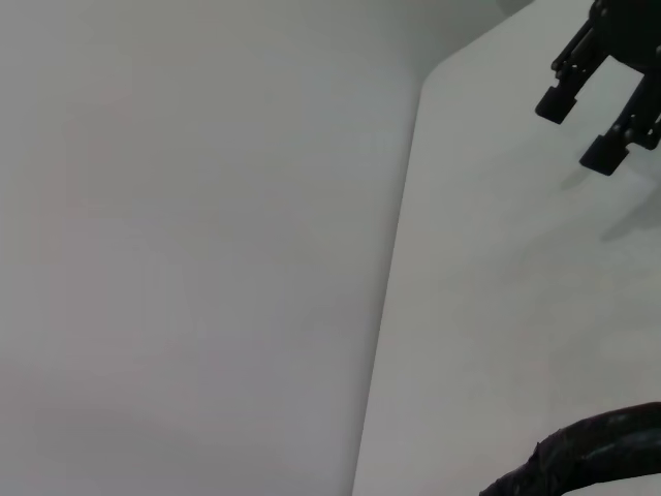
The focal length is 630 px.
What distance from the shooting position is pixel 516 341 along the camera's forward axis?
443 millimetres

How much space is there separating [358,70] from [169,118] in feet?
0.81

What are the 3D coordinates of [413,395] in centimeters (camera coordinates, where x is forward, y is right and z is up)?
(49.5, 7.1, -11.3)

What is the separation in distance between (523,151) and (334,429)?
280mm

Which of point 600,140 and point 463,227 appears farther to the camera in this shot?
point 463,227

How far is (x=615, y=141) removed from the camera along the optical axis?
1.105 feet

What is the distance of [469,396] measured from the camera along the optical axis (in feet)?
1.48

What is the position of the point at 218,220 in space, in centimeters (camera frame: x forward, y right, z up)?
(46.2, -7.7, 2.2)

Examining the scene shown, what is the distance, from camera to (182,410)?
0.40m

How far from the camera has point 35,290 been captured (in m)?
0.36

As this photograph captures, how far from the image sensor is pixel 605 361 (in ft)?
1.26

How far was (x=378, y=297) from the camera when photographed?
56.8 cm

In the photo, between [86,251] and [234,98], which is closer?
[86,251]

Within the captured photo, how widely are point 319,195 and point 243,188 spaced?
0.08 m

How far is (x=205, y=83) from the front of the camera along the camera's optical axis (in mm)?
487

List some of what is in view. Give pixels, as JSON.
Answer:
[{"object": "dark arch", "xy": [589, 459]}]

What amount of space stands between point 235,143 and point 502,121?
25.2 cm

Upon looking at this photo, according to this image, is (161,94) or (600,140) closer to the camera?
(600,140)
